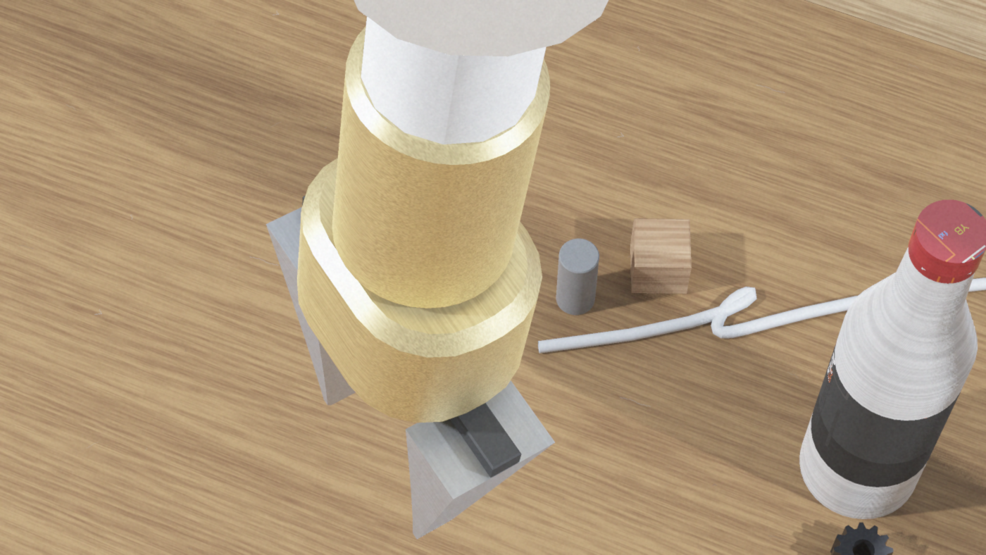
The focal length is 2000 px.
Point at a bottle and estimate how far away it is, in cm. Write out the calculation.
Pixel: (896, 370)
Endpoints: (841, 329), (962, 386)
Apparent size = √((962 - 841)² + (386 - 329)²) = 134 px
Real size ≈ 5.8 cm
Depth = focal length · real size / apparent size = 2000 · 5.8 / 134 = 86.6 cm
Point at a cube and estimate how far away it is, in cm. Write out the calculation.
Pixel: (660, 256)
Endpoints: (660, 219), (660, 293)
Apparent size = 293 - 219 = 74 px
Real size ≈ 3.9 cm
Depth = focal length · real size / apparent size = 2000 · 3.9 / 74 = 105.4 cm
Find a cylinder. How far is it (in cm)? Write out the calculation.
Pixel: (577, 276)
Endpoints: (558, 275), (596, 278)
Apparent size = √((596 - 558)² + (278 - 275)²) = 38 px
Real size ≈ 2.0 cm
Depth = focal length · real size / apparent size = 2000 · 2.0 / 38 = 105.3 cm
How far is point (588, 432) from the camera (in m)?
1.022
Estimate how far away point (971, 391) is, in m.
1.035
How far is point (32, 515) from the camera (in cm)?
99.8
